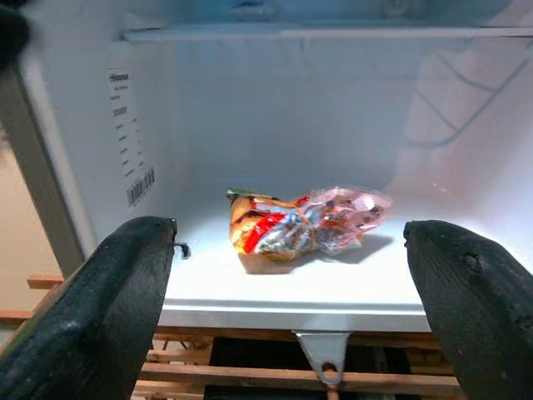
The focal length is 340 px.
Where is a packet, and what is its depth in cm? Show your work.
Pixel: (304, 222)
Endpoints: (229, 225), (379, 223)
Span in pixels = √((379 - 229)² + (225 - 223)²) = 150 px
Physical span ≈ 14.1 cm
Depth = focal length · physical span / span in pixels = 340 · 14.1 / 150 = 32.0 cm
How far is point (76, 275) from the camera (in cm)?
6.6
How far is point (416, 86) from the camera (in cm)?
37.6
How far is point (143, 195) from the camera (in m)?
0.339
